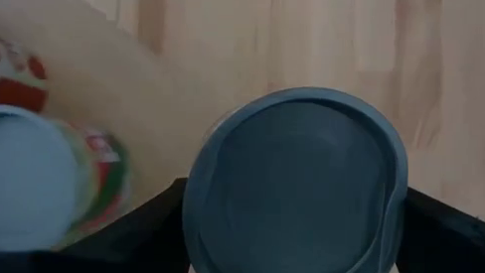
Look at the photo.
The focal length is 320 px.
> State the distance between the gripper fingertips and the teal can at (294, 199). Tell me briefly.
From the fingertips, the distance to the teal can at (294, 199) comes to 17 millimeters.
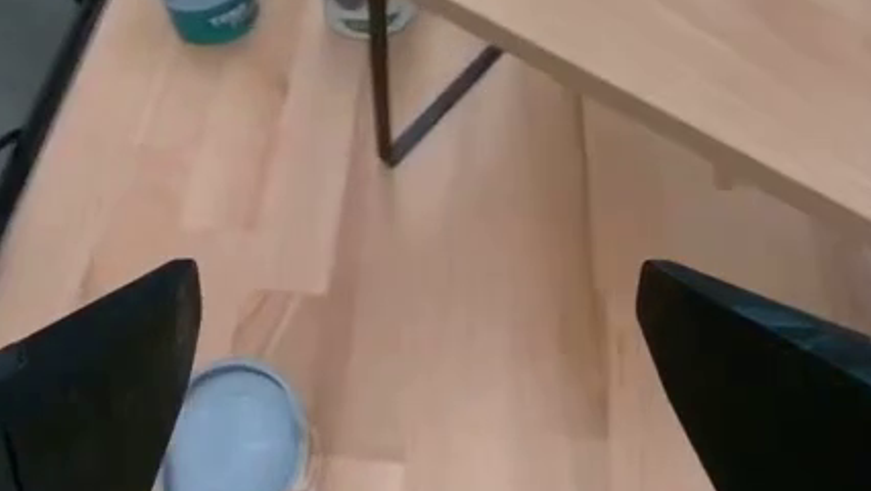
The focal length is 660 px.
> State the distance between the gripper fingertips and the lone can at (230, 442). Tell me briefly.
From the fingertips, the distance to the lone can at (230, 442) comes to 189 millimeters.
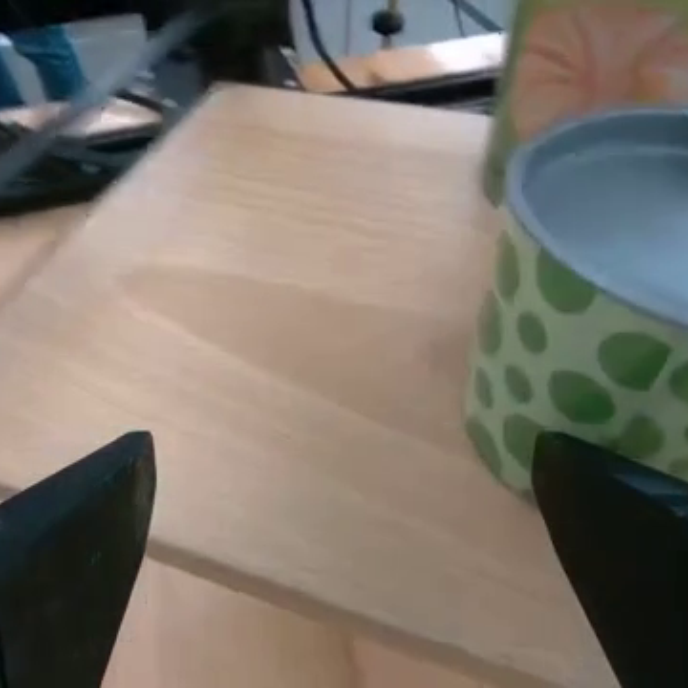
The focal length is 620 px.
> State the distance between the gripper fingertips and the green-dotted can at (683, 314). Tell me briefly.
From the fingertips, the distance to the green-dotted can at (683, 314) comes to 54 millimeters.
